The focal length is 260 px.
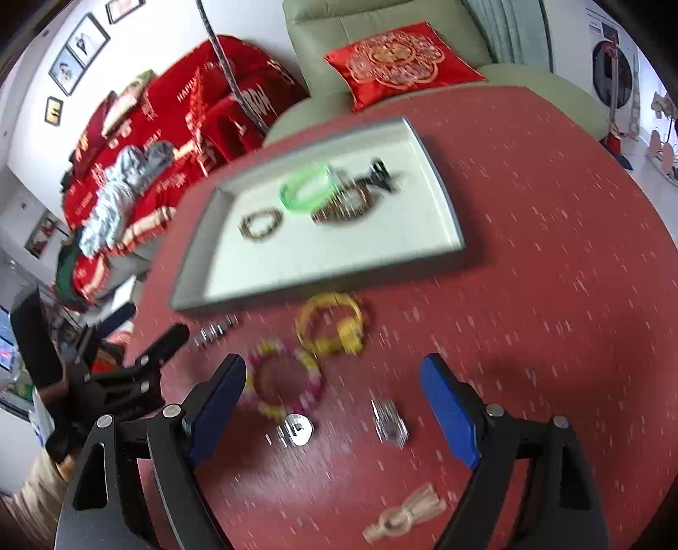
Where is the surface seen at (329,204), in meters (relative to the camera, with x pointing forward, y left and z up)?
(0.249, 0.002, 0.083)

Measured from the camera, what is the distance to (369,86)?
56.7 cm

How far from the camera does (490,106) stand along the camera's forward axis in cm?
27.0

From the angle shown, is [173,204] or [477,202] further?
[173,204]

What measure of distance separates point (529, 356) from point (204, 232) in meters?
0.377

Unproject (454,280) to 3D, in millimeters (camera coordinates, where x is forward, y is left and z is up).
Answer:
(181, -93, 7)

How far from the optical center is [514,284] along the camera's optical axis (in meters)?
0.160

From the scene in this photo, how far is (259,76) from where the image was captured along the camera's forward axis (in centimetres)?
88.3

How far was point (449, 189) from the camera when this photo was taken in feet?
0.735

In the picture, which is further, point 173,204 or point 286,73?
point 286,73

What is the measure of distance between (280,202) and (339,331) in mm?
194

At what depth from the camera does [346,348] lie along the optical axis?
18.4 centimetres

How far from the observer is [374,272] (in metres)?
0.182

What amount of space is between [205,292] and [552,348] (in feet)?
1.123

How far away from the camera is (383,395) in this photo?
16.3 centimetres

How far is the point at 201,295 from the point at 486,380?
299mm

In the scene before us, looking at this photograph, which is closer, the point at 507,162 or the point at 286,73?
the point at 507,162
